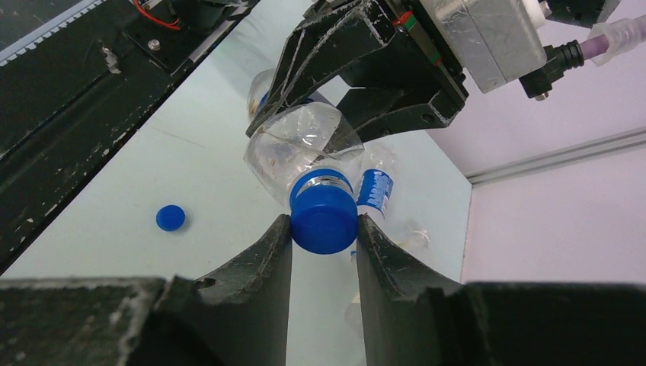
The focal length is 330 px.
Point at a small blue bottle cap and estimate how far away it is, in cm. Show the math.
Location: (171, 216)
Opposite edges: (171, 205), (171, 231)
Apparent span = 231 - 205 = 26 px
Actual span ≈ 3.0 cm
Distance = focal length · actual span / apparent span = 330 · 3.0 / 26 = 38.1 cm
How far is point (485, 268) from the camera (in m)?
0.763
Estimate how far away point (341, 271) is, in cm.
54.0
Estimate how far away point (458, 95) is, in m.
0.177
